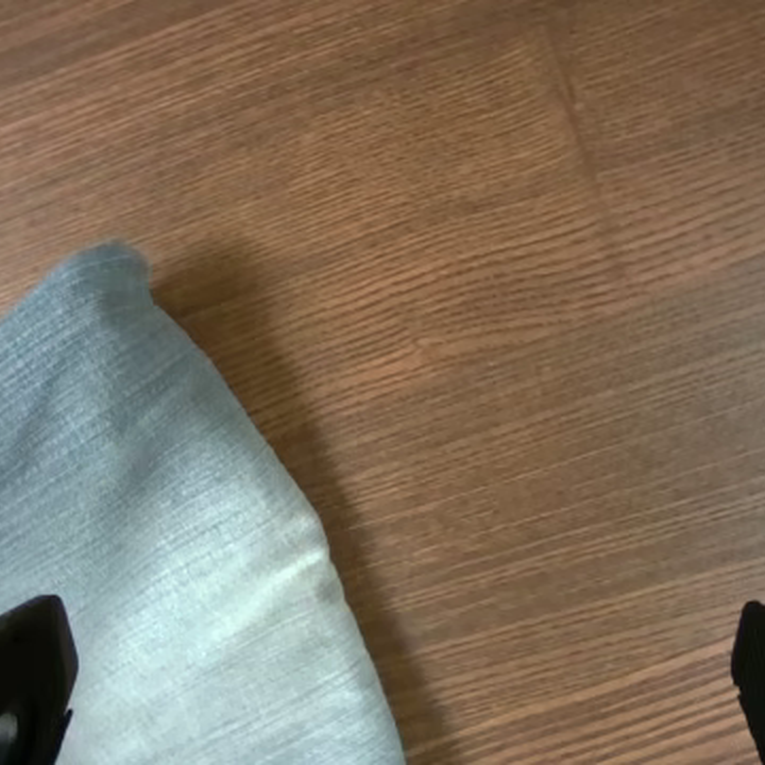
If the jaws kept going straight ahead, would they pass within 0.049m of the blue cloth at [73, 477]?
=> nope
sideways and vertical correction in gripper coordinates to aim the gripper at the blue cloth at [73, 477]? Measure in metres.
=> left 0.100, down 0.037
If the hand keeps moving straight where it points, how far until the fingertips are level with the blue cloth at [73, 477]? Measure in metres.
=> 0.096
